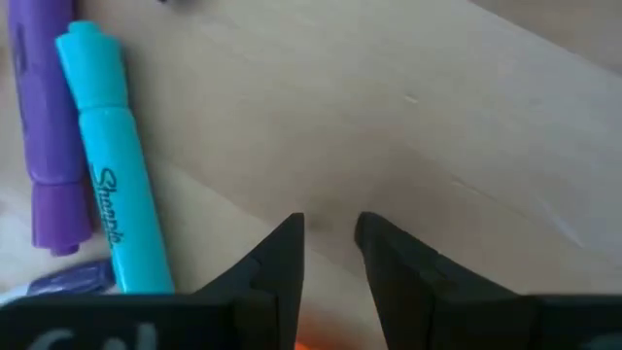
For someone facing the lens head-on, which arm, right or left, would have to reach across their body to touch the purple Sharpie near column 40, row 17?
left
Suppose a toy car drives from the purple Sharpie straight to the photo's right side. Does it have to cross the middle of the photo?
yes
